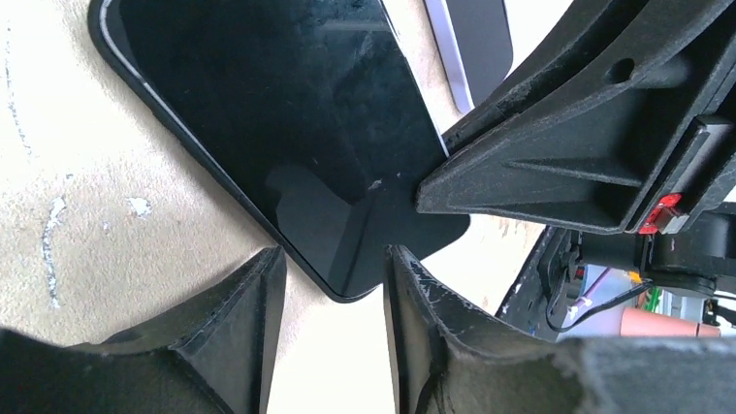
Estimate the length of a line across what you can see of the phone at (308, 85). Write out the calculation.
True span ≈ 7.4 cm
Opposite edges: (211, 173), (386, 16)
Span in pixels = √((386 − 211)² + (173 − 16)²) = 235 px
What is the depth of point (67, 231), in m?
0.113
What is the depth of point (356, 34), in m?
0.127
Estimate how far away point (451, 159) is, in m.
0.158
